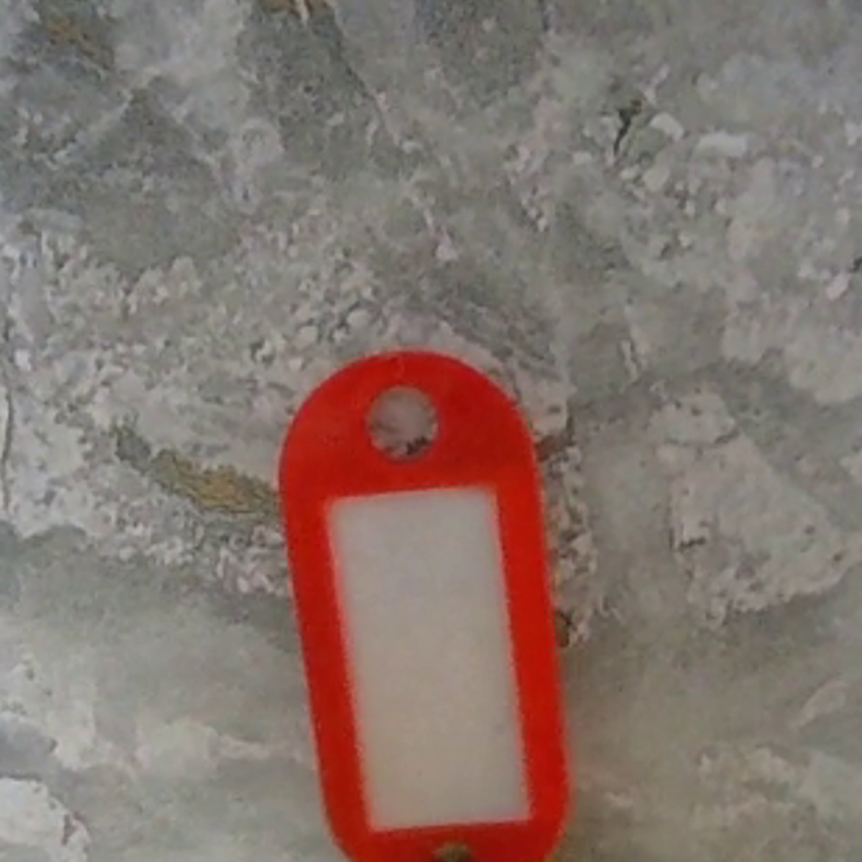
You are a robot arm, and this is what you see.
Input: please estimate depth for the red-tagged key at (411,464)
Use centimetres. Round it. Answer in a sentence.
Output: Relative to the camera, the red-tagged key at (411,464) sits at a depth of 9 centimetres.
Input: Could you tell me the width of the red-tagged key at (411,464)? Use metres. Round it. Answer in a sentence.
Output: Edge to edge, the red-tagged key at (411,464) spans 0.02 metres.
